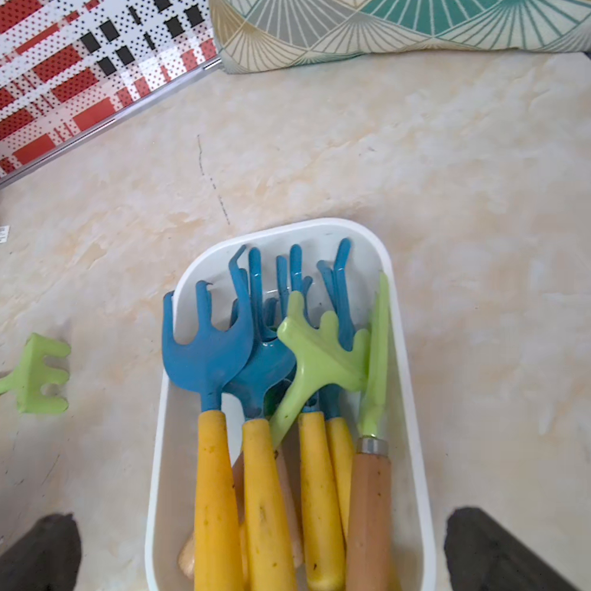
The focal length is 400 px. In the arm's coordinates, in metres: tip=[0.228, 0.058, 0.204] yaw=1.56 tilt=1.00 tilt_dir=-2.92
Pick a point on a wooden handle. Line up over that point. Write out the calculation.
Wooden handle: pixel (370, 503)
Going straight down, the gripper lands at: (353, 547)
Offset right in the picture ≈ 0.012 m
Offset up in the picture ≈ 0.020 m
Picture right, in the arm's axes = (cos(yaw), sin(yaw)) = (cos(1.56), sin(1.56)) = (0.011, 1.000)
Picture up, in the arm's axes = (-sin(yaw), cos(yaw)) = (-1.000, 0.011)
Move = offset right × picture right + offset up × picture up = 0.012 × (0.011, 1.000) + 0.020 × (-1.000, 0.011) = (-0.020, 0.012) m
Goal = tip + move = (0.228, 0.058) + (-0.020, 0.012) = (0.208, 0.070) m
Length of the move = √((-0.020)² + 0.012²) = 0.023 m
Lined up to begin with (within 0.02 m)? 0.023 ≥ 0.02, so no
